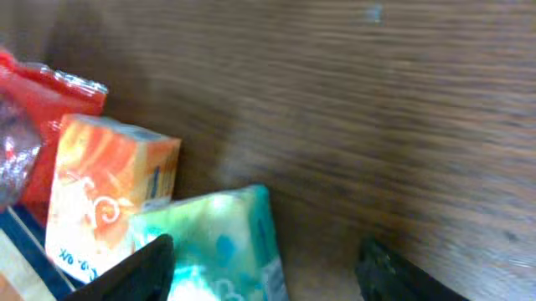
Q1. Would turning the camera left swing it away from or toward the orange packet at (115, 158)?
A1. Toward.

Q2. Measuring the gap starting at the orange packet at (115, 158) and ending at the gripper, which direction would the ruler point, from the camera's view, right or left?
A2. Right.

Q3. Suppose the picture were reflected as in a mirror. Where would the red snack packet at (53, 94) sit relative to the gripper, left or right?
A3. Right.

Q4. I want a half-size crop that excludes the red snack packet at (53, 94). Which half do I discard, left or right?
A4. Left.

